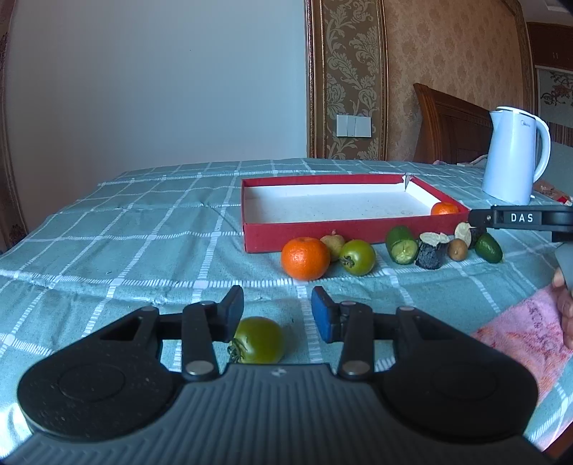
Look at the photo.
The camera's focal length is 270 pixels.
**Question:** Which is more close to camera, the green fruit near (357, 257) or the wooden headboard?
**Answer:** The green fruit

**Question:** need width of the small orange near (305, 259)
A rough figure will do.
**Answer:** 43 millimetres

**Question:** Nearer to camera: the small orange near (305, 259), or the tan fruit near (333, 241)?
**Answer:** The small orange

